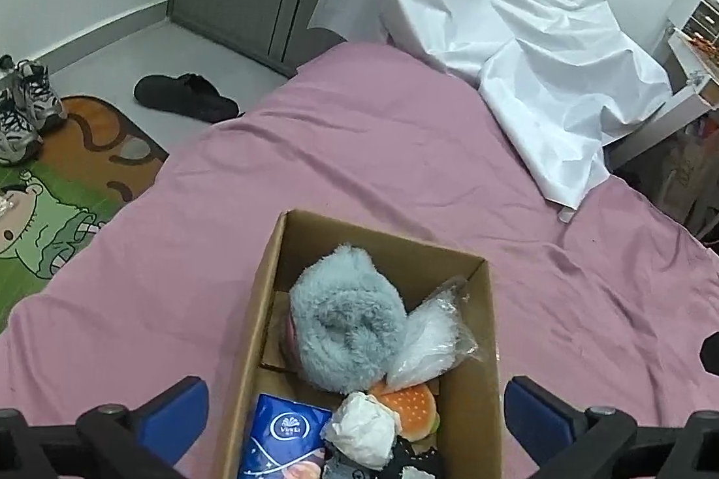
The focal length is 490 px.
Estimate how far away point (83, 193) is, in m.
0.954
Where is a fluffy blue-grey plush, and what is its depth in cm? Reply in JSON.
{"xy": [350, 318], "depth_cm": 32.1}
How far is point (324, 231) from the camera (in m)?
0.351
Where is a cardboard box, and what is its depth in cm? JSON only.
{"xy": [469, 394], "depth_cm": 33.2}
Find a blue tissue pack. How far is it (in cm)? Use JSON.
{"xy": [281, 464], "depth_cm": 30.0}
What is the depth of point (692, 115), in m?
0.636
